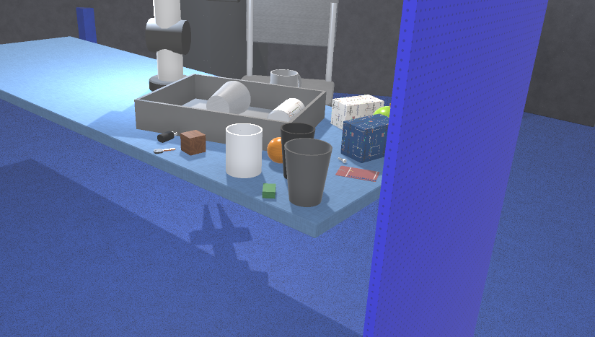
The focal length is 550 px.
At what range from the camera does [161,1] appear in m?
1.546

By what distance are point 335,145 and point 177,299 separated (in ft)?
2.672

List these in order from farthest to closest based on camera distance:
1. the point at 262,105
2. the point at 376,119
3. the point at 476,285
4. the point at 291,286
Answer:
the point at 291,286
the point at 262,105
the point at 476,285
the point at 376,119

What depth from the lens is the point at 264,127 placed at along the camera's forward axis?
123.8 centimetres

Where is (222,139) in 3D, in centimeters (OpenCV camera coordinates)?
(-17.6, -6.8, 128.4)

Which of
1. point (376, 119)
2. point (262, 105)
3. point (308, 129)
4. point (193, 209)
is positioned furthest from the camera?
point (193, 209)

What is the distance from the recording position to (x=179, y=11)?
1.586 meters

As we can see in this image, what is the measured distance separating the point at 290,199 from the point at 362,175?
20.3 centimetres

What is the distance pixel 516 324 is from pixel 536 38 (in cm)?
96.5

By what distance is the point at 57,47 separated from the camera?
2156mm

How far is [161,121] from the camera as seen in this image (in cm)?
131.9

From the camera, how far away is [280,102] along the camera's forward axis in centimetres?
152.3

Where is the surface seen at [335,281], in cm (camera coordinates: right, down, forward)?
(13.3, 39.1, 190.2)

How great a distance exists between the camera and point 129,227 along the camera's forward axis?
2166mm

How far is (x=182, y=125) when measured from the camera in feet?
4.281

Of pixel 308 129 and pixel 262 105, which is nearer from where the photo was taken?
pixel 308 129

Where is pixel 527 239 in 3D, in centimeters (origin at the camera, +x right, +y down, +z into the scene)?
(94.0, 28.9, 223.8)

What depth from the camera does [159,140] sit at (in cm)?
127.4

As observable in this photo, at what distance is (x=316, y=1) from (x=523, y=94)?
143.4 cm

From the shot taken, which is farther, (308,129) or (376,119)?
(376,119)

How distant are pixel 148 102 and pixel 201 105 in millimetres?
247

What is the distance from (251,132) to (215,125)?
0.160m
